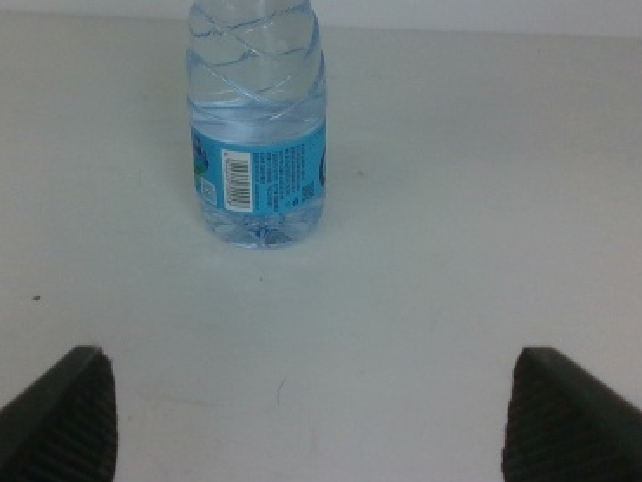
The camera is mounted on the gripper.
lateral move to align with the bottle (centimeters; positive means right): -1.4
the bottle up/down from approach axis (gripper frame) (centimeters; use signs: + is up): +1.1
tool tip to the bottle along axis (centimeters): 23.2
